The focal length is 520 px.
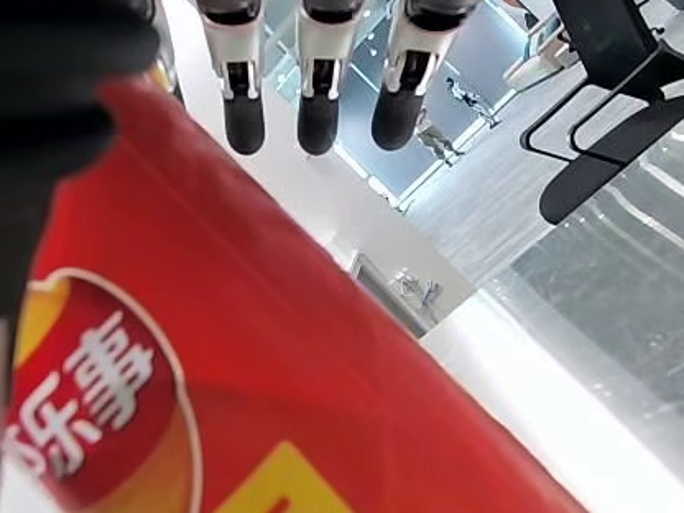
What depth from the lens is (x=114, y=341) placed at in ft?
0.24

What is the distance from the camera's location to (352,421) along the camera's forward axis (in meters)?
0.07

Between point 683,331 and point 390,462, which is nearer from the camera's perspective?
point 390,462

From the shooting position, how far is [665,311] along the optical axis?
31.2 cm

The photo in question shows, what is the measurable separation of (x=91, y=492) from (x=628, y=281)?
14.03 inches

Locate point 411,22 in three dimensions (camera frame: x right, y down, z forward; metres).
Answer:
(0.018, -0.061, 0.137)

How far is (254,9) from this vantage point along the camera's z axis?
139 mm

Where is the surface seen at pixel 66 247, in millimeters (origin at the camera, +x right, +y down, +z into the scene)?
(-41, -1, 72)

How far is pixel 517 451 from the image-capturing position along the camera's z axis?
3.20 inches

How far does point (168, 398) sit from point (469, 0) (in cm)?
9.9

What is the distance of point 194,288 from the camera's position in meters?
0.07

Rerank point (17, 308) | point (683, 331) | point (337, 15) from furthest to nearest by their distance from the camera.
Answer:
point (683, 331) → point (337, 15) → point (17, 308)

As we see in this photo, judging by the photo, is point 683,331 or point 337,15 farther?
point 683,331

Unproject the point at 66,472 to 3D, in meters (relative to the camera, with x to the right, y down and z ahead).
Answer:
(-0.039, 0.030, 0.070)

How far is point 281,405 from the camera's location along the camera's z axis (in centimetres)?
7.1

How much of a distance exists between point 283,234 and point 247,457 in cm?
3.3

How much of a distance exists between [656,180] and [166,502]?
42.7 centimetres

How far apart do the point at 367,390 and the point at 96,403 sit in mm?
39

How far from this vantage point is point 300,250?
0.08 metres

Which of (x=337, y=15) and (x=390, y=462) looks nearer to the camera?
(x=390, y=462)

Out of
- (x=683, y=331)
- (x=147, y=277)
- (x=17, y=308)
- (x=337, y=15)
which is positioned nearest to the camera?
(x=17, y=308)

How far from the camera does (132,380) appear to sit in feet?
0.23
